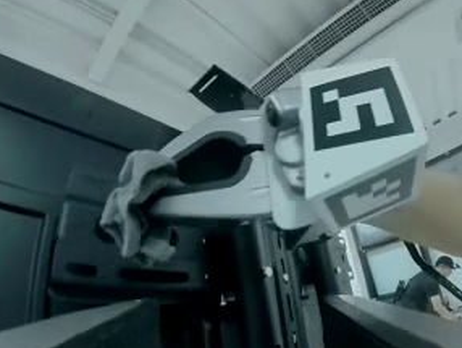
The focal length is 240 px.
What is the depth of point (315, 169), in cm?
12.2
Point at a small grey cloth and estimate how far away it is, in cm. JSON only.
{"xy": [149, 172], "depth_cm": 15.5}
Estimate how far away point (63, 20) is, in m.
1.151
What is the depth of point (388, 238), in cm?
329.9
